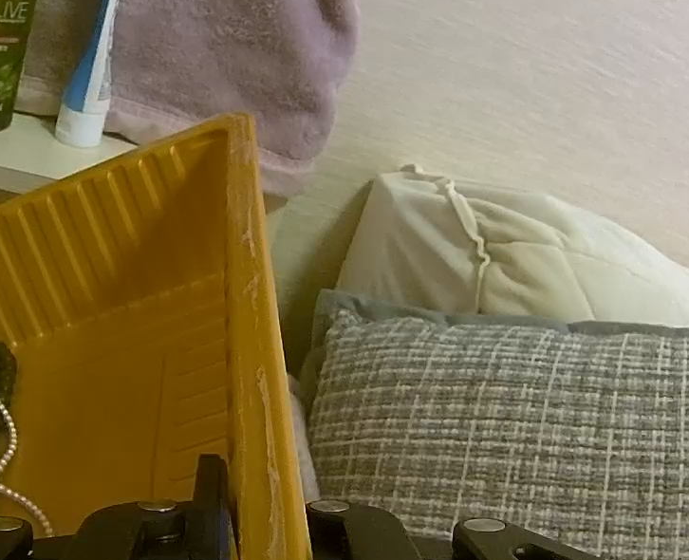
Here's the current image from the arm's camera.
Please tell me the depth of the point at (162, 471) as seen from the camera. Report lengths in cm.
It's 20.5 centimetres away.
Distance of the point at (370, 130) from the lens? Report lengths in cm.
About 48.7 centimetres from the camera.
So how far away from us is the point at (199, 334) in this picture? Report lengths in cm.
It's roughly 25.9 centimetres from the lens.
